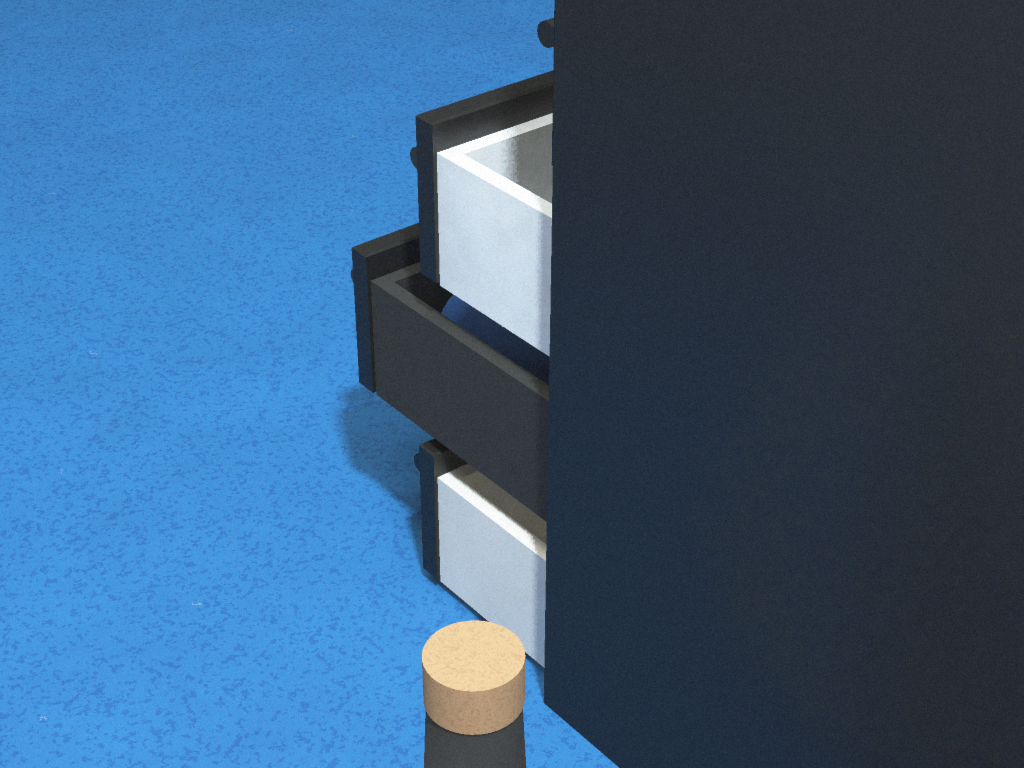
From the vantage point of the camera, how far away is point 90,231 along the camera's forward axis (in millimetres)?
1190

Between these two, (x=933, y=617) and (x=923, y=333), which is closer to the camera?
(x=923, y=333)

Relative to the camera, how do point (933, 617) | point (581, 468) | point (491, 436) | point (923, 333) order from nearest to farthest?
point (923, 333), point (933, 617), point (581, 468), point (491, 436)

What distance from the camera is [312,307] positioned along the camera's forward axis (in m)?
1.105

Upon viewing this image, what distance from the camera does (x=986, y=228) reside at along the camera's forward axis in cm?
49.3

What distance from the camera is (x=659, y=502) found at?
671 mm

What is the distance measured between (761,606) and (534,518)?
0.830 ft

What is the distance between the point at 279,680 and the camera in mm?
815

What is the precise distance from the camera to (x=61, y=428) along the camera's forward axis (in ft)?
3.248

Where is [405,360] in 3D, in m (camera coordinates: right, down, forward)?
(-0.051, -0.011, 0.815)

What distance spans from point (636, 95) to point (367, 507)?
39.3 centimetres

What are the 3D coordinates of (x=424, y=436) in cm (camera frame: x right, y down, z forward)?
(-5.1, 3.0, 98.4)

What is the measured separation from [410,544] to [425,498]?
6.5 cm

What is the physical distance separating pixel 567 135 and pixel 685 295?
3.02 inches

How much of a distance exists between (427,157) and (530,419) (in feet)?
0.401

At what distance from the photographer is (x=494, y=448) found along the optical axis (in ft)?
2.554

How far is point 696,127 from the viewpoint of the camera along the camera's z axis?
57.7cm

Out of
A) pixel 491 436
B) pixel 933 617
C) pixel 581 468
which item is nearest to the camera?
pixel 933 617

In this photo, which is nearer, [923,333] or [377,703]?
[923,333]

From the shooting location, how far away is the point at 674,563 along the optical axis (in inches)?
26.67

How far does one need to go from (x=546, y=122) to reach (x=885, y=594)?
27.8 centimetres

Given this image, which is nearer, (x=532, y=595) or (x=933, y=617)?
(x=933, y=617)

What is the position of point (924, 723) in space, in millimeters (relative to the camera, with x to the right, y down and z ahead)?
(144, 118, 592)
